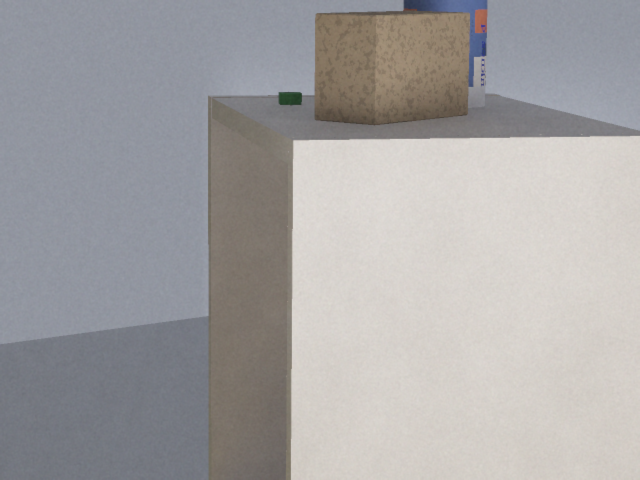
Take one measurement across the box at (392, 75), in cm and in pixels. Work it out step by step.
True size ~ 7.2 cm
Opposite edges: (392, 11), (392, 122)
Apparent size = 122 - 11 = 111 px
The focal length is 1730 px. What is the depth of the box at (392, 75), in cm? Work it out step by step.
Depth = focal length * true size / apparent size = 1730 * 7.2 / 111 = 112.2 cm
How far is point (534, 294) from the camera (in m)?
1.057
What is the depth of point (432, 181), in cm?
103.2
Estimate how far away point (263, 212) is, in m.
1.344
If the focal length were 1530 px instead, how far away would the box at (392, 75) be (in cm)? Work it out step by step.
Depth = focal length * true size / apparent size = 1530 * 7.2 / 111 = 99.2 cm
